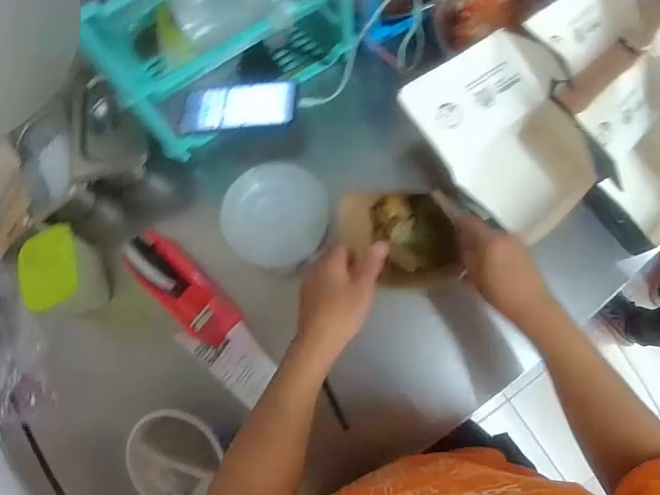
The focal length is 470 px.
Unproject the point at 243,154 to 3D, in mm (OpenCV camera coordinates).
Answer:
(-134, -142, 708)

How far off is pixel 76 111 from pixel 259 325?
410 mm

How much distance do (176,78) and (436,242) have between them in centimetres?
35.6

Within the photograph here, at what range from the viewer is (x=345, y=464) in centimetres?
55.5

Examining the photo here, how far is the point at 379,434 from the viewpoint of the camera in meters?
0.55

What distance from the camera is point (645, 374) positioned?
67.01 inches

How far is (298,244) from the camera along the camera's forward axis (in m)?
0.57

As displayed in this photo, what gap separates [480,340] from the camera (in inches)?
21.71

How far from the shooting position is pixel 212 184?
70.5 cm

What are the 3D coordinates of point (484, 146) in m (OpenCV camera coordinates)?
(0.190, -0.127, 0.556)

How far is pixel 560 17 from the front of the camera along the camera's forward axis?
1.732ft

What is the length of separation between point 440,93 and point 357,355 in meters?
0.34

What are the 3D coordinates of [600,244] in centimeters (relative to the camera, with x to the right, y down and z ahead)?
(37.4, -0.4, 57.8)

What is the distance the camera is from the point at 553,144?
2.002 ft

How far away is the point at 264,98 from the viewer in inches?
23.77
